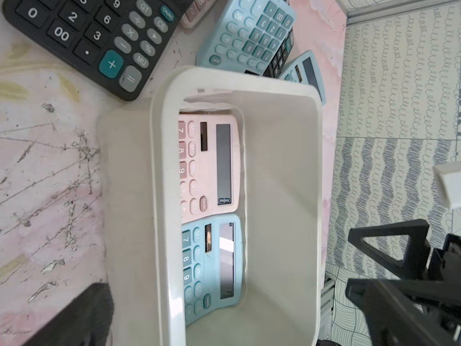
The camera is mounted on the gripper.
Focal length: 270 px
Question: From this vantage point, how far off is the light-blue calculator near (255,23) in inches?
Answer: ~13.3in

Question: From this vantage point, how far off is the light blue calculator near (212,236) in inches?
Answer: ~13.5in

Question: The light-blue calculator near (255,23) is the target. How far do I shift sideways and vertically to align in inches?
Answer: 0.9in to the right, 2.5in up

Question: how far is the light blue calculator near (212,236) off the gripper centerline, left or right in inches?
Answer: 1.3in to the left

